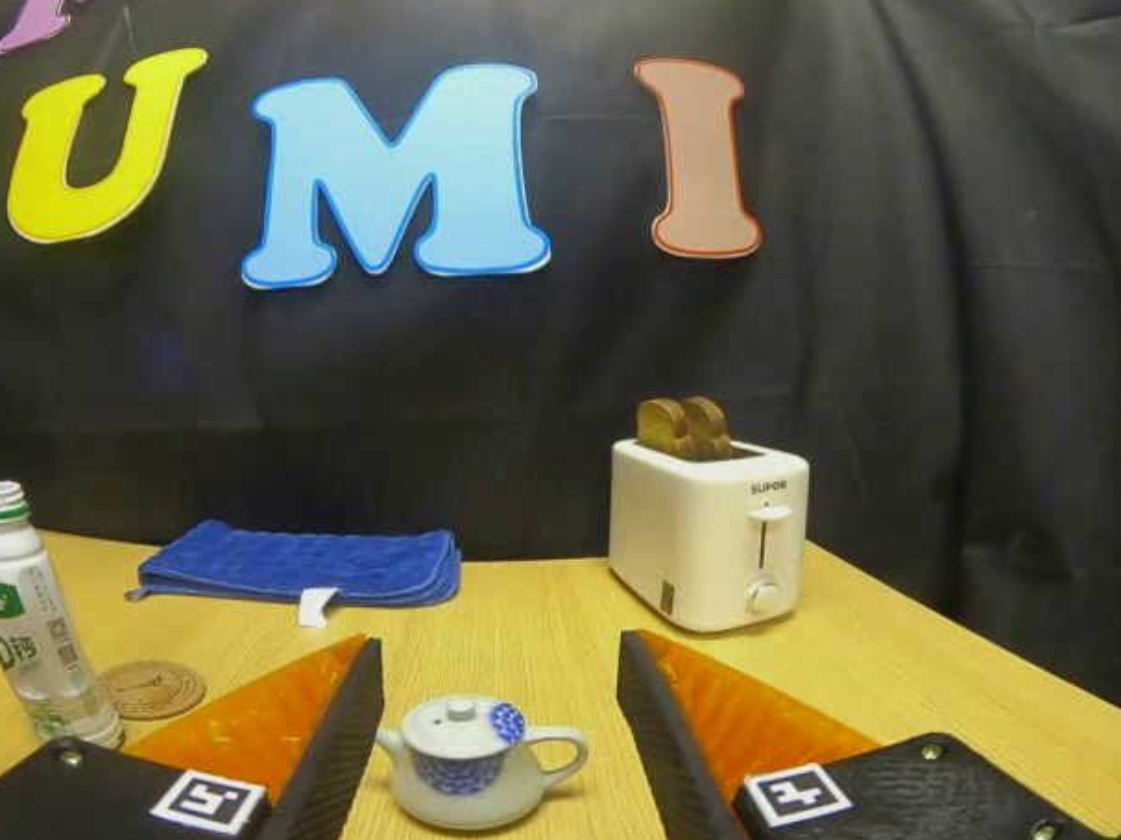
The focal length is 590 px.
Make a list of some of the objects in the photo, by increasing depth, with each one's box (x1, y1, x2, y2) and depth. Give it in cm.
- white teapot: [377, 696, 589, 831], 18.7 cm
- round wooden coaster: [100, 659, 205, 720], 32.1 cm
- white toaster: [609, 438, 809, 631], 41.1 cm
- blue towel: [137, 521, 462, 607], 56.7 cm
- colorful letter cutout: [7, 48, 209, 244], 57.4 cm
- colorful letter cutout: [242, 63, 550, 290], 61.3 cm
- colorful letter cutout: [635, 59, 763, 258], 65.1 cm

